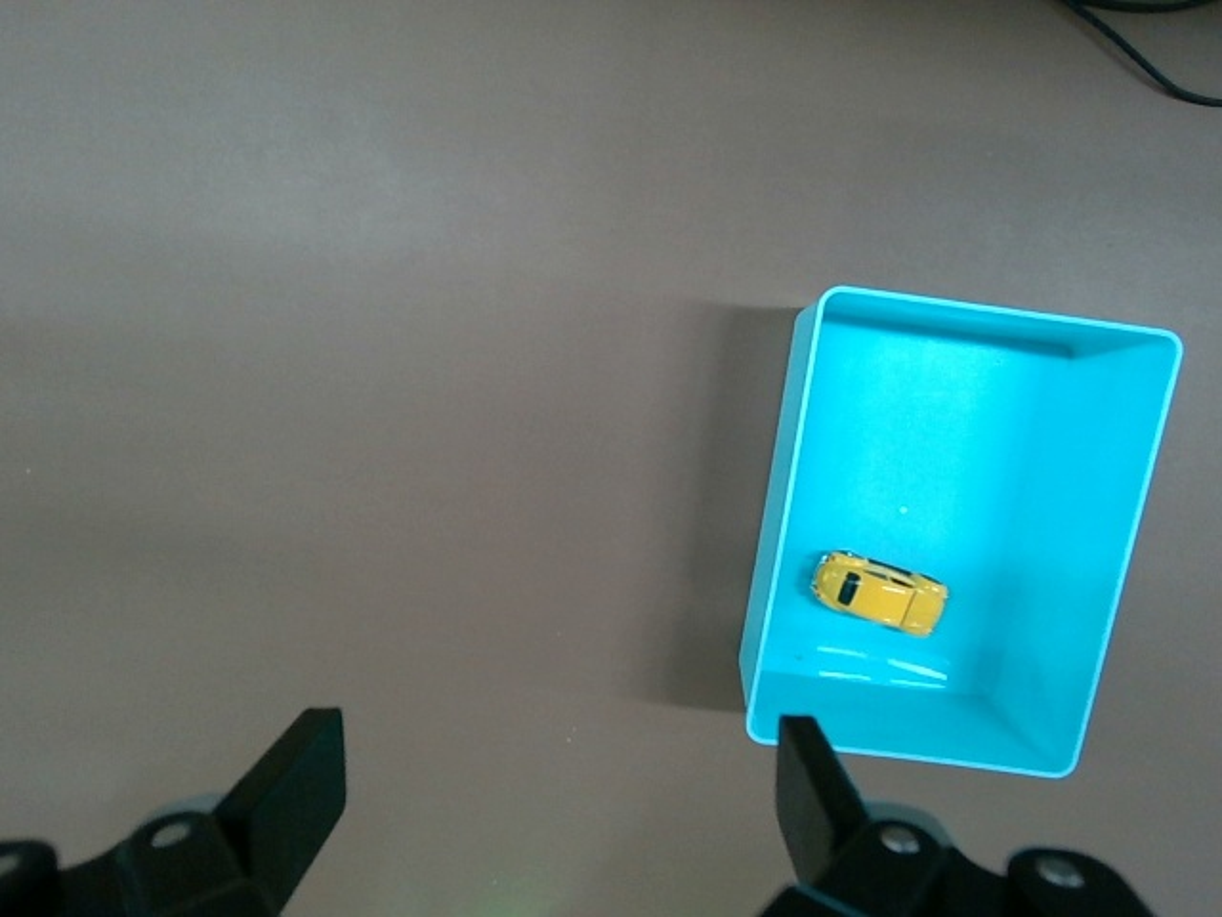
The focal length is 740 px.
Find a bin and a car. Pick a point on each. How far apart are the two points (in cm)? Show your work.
Bin: at (774, 554), depth ≈ 50.2 cm
Car: at (877, 595), depth ≈ 58.2 cm
Difference across the image ≈ 10.8 cm
Depth difference = 58.2 - 50.2 = 8.0 cm
Total distance = √(difference across the image² + depth difference²) = √(10.8² + 8.0²) = 13.4 cm
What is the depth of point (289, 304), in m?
0.579
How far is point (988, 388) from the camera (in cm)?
58.2
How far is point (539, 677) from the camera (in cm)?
62.9
